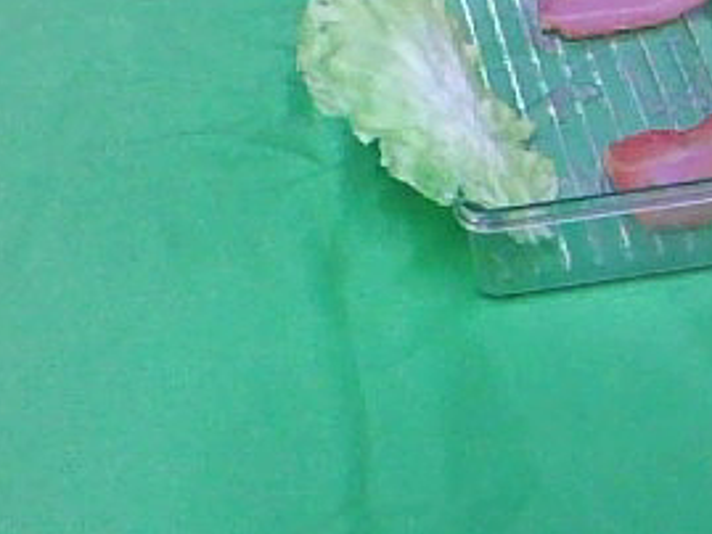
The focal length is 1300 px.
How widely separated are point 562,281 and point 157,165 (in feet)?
0.539

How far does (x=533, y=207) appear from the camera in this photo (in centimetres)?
41.1

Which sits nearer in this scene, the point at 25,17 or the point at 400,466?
the point at 400,466

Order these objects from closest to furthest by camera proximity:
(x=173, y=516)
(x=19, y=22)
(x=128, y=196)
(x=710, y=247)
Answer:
(x=173, y=516) → (x=710, y=247) → (x=128, y=196) → (x=19, y=22)

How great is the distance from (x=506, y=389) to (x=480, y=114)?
0.322 feet

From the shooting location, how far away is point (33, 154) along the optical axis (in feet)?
1.693

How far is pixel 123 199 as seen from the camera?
1.630 feet

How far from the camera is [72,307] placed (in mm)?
466

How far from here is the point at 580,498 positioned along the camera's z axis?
0.401 metres

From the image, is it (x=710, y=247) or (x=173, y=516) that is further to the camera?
(x=710, y=247)

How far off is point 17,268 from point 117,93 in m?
0.093

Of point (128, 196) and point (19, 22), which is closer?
point (128, 196)

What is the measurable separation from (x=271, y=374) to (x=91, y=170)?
12.4 cm

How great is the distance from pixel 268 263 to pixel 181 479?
9.0cm

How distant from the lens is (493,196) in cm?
42.2

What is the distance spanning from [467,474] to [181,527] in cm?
8.9

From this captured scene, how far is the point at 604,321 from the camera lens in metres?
0.442

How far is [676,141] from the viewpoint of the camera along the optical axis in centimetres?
48.3

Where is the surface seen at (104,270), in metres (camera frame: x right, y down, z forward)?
(-0.091, 0.001, 0.475)

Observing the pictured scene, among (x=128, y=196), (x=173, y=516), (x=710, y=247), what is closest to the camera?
(x=173, y=516)

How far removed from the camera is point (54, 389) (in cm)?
44.4

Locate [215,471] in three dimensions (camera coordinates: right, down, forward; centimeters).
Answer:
(-4.4, 6.5, 41.9)

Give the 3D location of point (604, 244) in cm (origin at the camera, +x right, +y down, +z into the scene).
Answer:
(8.8, -0.8, 45.9)
